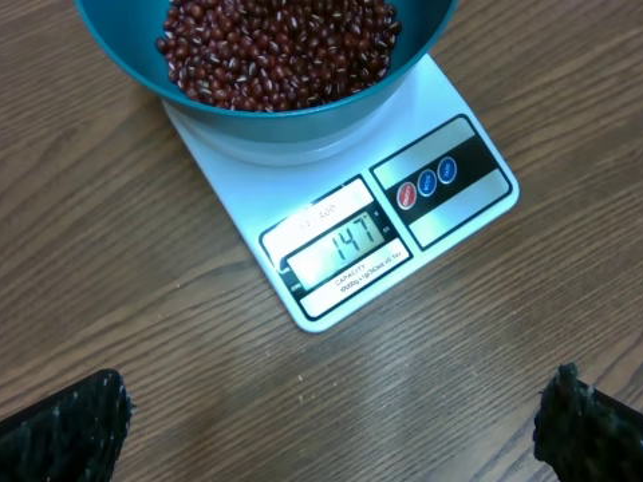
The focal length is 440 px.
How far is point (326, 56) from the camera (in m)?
0.221
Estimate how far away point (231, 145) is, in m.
0.225
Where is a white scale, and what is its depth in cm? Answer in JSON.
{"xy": [383, 192], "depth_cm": 24.6}
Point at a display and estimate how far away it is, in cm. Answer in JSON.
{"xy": [354, 238], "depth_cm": 24.1}
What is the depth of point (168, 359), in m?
0.241
